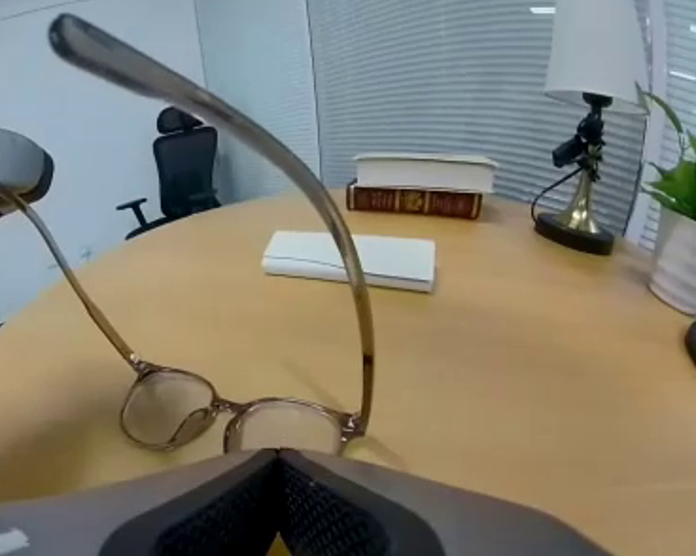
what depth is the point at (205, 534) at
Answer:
0.05 m.
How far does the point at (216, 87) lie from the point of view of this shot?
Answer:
1.60 m.
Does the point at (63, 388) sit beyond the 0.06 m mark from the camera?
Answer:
Yep.
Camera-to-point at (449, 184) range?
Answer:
0.44 m.
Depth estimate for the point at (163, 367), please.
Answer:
0.16 m.
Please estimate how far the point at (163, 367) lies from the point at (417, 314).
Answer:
0.19 m.
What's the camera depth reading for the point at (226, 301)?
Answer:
0.23 m.
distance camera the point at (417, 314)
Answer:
0.22 m.
